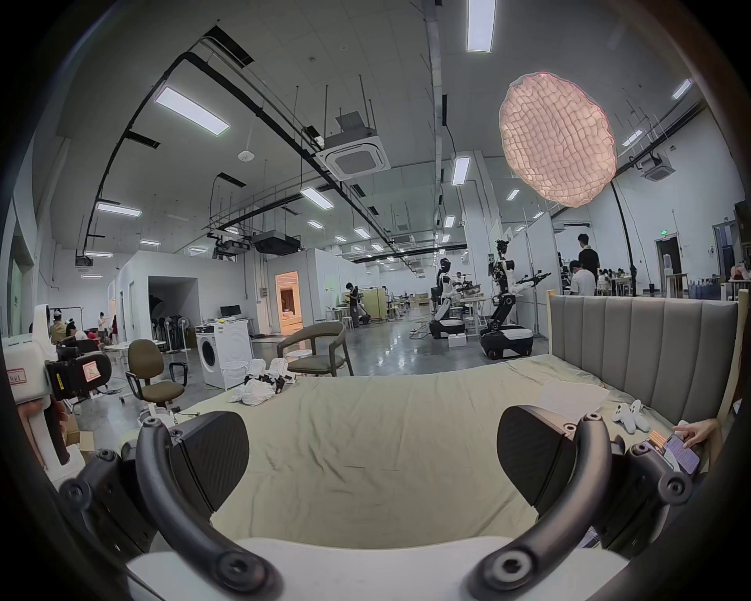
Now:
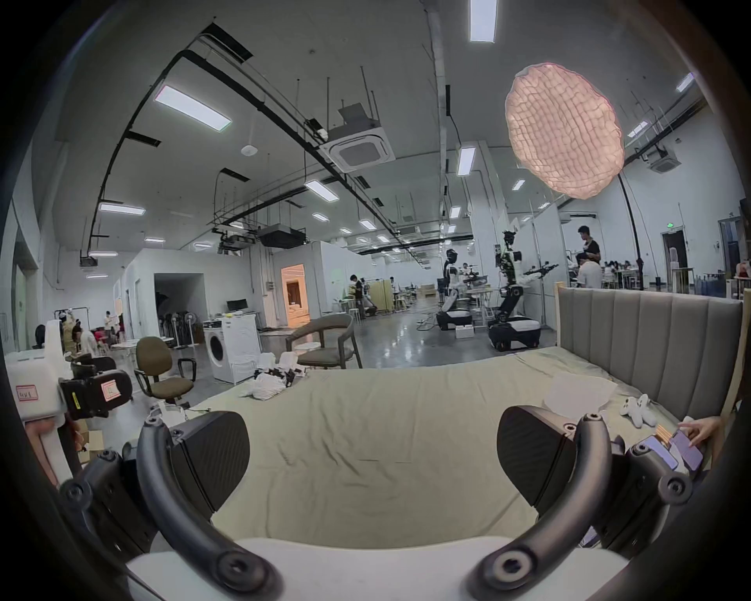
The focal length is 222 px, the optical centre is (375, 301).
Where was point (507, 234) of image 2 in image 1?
[500, 243]
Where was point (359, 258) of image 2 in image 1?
[353, 266]
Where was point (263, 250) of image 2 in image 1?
[257, 256]
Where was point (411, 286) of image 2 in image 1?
[405, 294]
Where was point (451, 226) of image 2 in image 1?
[445, 235]
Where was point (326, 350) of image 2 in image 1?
[317, 357]
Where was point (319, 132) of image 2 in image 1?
[316, 139]
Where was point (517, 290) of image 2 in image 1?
[509, 299]
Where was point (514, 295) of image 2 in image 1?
[507, 304]
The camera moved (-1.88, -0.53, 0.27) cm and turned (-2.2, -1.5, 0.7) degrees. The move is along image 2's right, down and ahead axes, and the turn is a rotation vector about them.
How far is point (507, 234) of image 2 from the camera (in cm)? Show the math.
In image 1: (500, 243)
Lens distortion: too large to triangulate
Estimated depth ≈ 255.1 cm
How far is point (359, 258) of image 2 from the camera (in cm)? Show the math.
In image 1: (353, 266)
Lens distortion: small
Corrected for the turn = (353, 266) rotated by (2.2, 1.5, -0.7) degrees = (358, 258)
Parallax in x = 358 - 359 = -1 px, too small to triangulate
Estimated depth ≈ 844.1 cm
